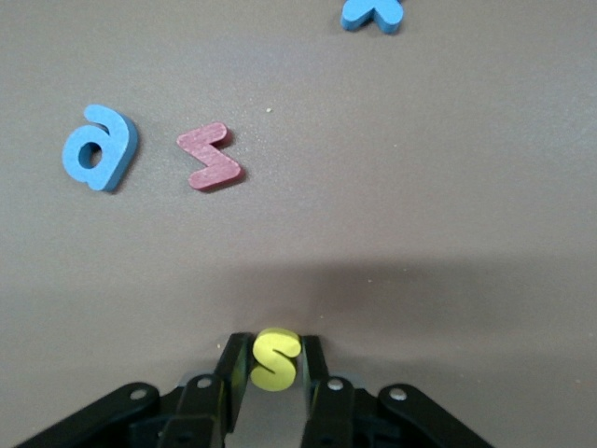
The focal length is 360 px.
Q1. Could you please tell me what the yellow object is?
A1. A letter S

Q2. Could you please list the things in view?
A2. There are two blue pieces, one of them cut off at the top edge, a pinkish-red zigzag letter, a yellow letter and a black gripper on a grey surface.

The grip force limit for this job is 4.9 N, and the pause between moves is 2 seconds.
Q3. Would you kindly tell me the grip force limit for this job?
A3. The grip force limit for this job is 4.9 N.

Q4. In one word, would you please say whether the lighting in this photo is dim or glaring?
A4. Dim

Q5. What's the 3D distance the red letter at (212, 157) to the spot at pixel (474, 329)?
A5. Approximately 13.5 centimetres

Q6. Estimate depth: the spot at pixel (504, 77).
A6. Approximately 15.3 centimetres

